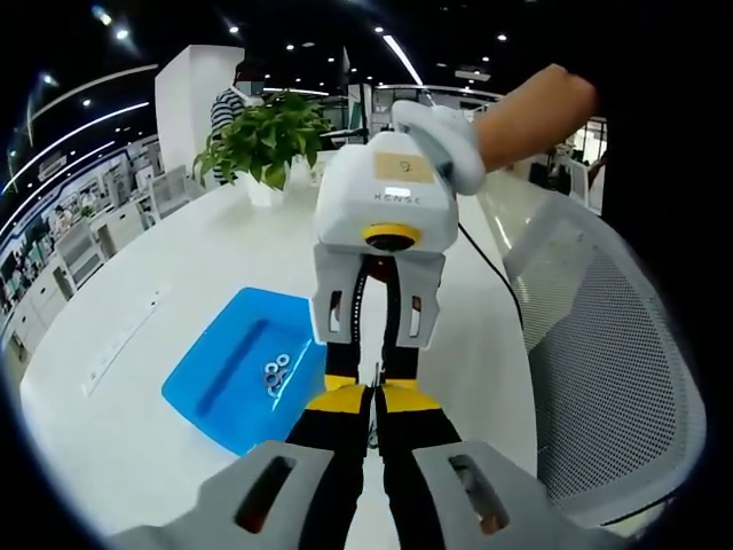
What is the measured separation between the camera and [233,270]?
38.8 cm

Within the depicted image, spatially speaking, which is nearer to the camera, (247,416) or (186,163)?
(247,416)

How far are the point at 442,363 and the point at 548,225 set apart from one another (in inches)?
11.46

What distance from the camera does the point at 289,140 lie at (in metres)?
0.522

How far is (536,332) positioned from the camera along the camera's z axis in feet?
1.018

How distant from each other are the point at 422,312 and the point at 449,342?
132 mm

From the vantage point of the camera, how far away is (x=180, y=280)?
0.368 metres

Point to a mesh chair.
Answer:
(607, 345)

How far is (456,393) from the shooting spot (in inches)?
8.17

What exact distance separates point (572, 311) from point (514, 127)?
0.251m

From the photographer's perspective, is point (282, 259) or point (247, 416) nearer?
point (247, 416)

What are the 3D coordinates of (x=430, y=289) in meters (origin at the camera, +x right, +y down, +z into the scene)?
(0.038, 0.009, 0.156)

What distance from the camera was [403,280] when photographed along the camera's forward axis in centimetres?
15.5

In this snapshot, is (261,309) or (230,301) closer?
(230,301)

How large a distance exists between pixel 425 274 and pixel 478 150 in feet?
0.277

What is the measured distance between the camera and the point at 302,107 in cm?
53.1

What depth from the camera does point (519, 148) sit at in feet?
0.597

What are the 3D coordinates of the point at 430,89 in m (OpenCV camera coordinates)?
(1.451, -4.634, 4.598)
